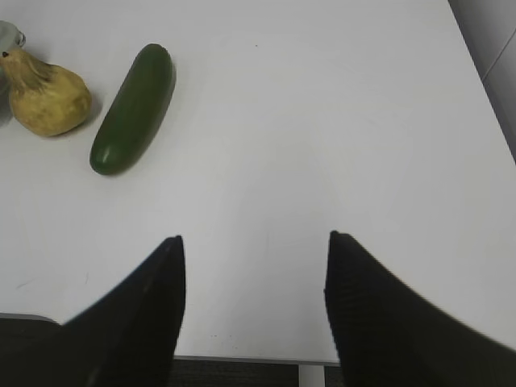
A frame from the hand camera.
Prompt: To drag the pear toward the centre of the photo, which way should it be pulled, left or right?
Response: Right

Prompt: If someone accidentally deleted half the image and the cucumber vanished, which half went, right or left?
Response: Left

Prompt: Placing cropped thumbnails of the pear and the cucumber side by side in their original left-to-right order, which would be at the left end, the pear or the cucumber?
Response: The pear

